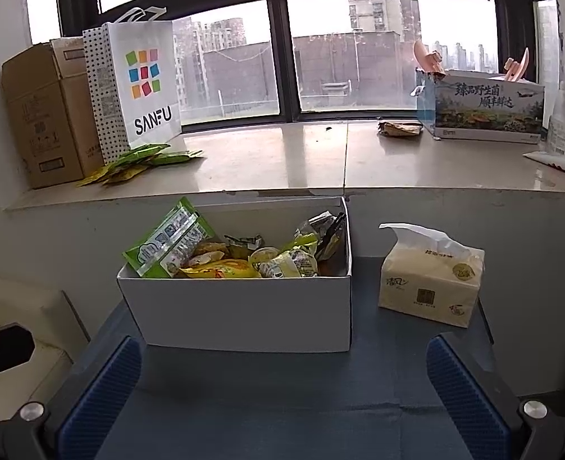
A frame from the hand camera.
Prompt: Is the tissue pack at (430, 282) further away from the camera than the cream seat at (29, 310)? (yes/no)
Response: no

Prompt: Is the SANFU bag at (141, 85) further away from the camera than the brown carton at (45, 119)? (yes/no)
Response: yes

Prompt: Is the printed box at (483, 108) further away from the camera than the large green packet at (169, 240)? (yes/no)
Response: yes

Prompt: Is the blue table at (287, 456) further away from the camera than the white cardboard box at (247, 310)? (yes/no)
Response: no

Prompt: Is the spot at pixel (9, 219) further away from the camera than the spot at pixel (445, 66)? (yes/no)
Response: no

